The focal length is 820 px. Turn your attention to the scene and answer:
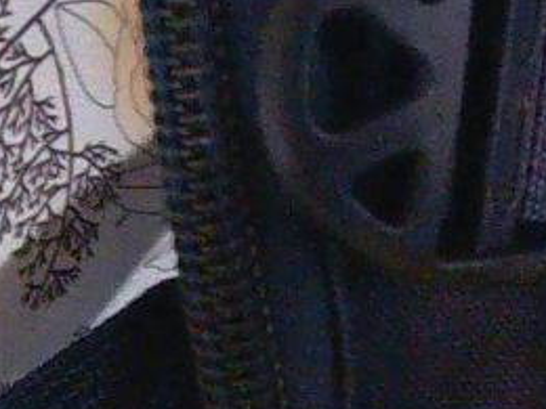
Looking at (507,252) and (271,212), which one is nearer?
(271,212)

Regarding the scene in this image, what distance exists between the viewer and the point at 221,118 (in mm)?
67

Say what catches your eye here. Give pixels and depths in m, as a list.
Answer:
- zipper track (183, 40): 0.065 m

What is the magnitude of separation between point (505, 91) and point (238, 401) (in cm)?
4.2

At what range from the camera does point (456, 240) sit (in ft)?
0.290

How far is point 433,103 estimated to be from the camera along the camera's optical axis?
0.080 meters

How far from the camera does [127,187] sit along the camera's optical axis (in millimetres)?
113

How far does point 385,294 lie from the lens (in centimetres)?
8.8

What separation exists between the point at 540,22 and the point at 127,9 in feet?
0.168

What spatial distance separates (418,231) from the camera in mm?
84

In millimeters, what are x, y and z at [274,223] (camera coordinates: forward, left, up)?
(72, 0, -2)

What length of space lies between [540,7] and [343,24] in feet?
0.075

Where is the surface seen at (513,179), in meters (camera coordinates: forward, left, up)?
(0.090, -0.027, 0.003)

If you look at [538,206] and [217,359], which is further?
[538,206]

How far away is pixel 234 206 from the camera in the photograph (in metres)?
0.068

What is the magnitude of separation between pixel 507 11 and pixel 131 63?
4.9 centimetres

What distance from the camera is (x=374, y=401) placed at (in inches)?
3.57
